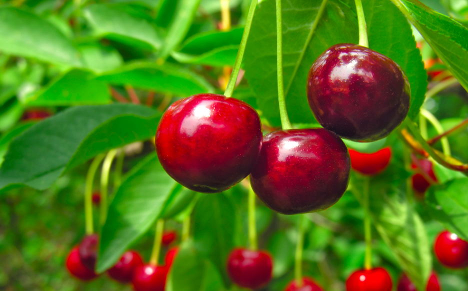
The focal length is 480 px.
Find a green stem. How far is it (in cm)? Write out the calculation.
Position in the image: (89, 193)
Endpoints: (86, 233), (96, 156)
Apparent size = √((96 − 86)² + (233 − 156)²) = 78 px
True size ≈ 3.6 cm
Depth = focal length × true size / apparent size = 480 × 3.6 / 78 = 22.2 cm
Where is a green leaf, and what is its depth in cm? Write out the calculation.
Position in the image: (134, 209)
Endpoints: (97, 271), (160, 164)
Apparent size = √((160 − 97)² + (271 − 164)²) = 124 px
True size ≈ 4.2 cm
Depth = focal length × true size / apparent size = 480 × 4.2 / 124 = 16.3 cm
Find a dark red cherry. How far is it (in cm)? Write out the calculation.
Position in the image: (208, 142)
Endpoints: (156, 151), (261, 133)
Apparent size = √((261 − 156)² + (151 − 133)²) = 107 px
True size ≈ 2.3 cm
Depth = focal length × true size / apparent size = 480 × 2.3 / 107 = 10.3 cm
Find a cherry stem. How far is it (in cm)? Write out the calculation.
Position in the image: (367, 224)
Endpoints: (365, 176), (368, 269)
Apparent size = √((368 − 365)² + (269 − 176)²) = 93 px
True size ≈ 3.7 cm
Depth = focal length × true size / apparent size = 480 × 3.7 / 93 = 19.1 cm
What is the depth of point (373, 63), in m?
0.102
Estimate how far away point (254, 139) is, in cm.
10.5
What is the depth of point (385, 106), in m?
0.102
